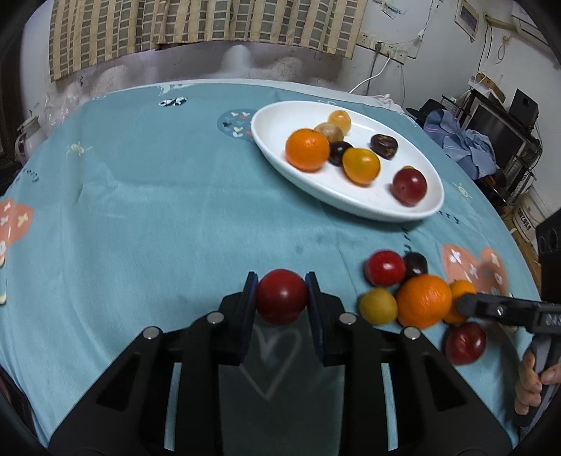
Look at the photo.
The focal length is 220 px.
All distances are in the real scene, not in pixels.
Any idea how far the spot at [209, 319] is from the spot at [217, 183]?
Answer:
~14.2 cm.
Any idea how far the spot at [187, 120] is from the spot at [390, 111]?
Answer:
~47.5 cm.
Any idea how far the spot at [110, 301] is from the spot at [351, 149]?
Answer:
~25.2 cm.
